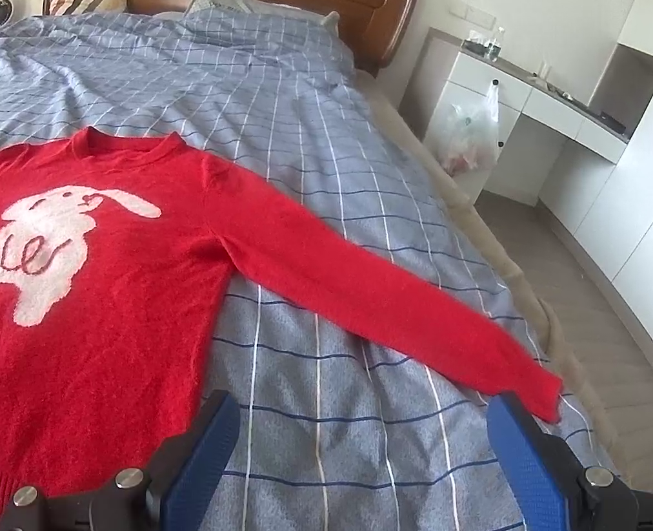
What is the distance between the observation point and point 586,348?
1.394 meters

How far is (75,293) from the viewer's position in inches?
10.66

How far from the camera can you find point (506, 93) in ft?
5.075

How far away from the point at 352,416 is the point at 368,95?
1.284 m

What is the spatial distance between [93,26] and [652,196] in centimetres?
258.7

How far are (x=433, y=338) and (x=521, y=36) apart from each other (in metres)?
2.216

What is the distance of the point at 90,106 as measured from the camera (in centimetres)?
57.5

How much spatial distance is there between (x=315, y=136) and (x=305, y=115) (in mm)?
141

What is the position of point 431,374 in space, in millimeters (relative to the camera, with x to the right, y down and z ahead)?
(84, 88, 306)

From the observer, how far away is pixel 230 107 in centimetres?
70.0

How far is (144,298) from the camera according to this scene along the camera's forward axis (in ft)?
0.948

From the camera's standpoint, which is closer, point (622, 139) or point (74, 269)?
point (74, 269)

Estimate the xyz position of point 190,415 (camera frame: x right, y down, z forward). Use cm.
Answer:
(-8.6, 9.1, 22.4)

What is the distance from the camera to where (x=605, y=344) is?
1.465m

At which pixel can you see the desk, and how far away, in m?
(552, 112), 1.610 m

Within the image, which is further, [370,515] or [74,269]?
[74,269]

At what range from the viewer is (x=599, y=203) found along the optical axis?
1911mm
